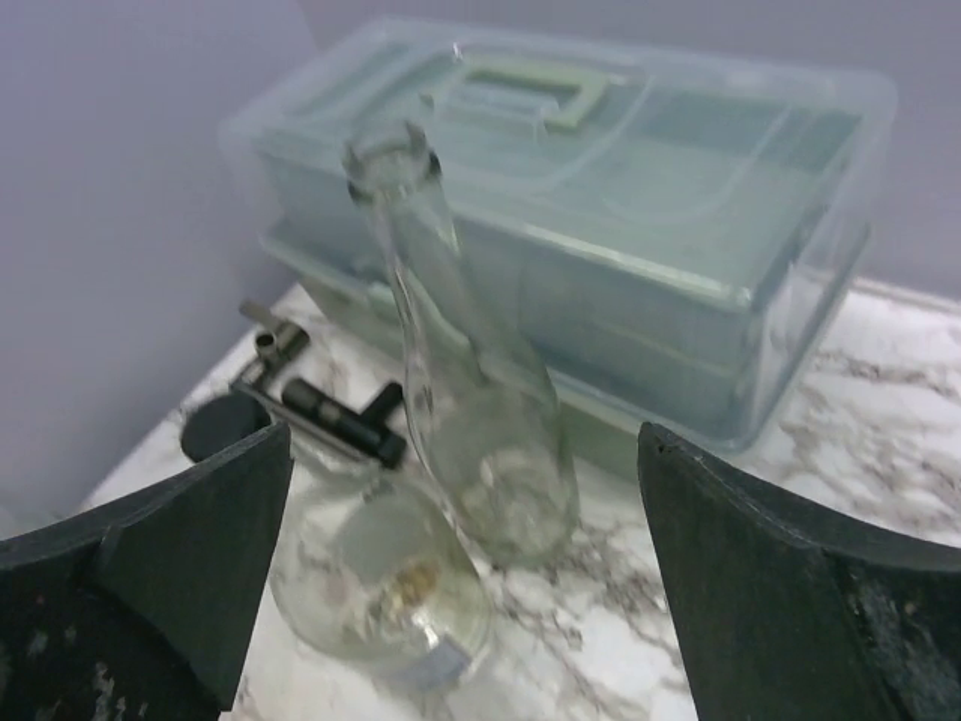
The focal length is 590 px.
Along the camera's left-right direction, which way would the bare marble have to move to get farther from the bottle located at (488,439): left or right?
=> right
Which would a lidar pulse from the camera bounce back from sooner: the bare marble or the black cap located at (231,416)?
=> the black cap
With fake shallow focus locked on the nearest part of the scene, which of the bare marble or the black cap located at (231,416) would look softer?
=> the bare marble
If you edit the photo so the bottle located at (488,439) and the bare marble trade places, would the bare marble then be on the right or left of the bottle located at (488,439)?
=> left
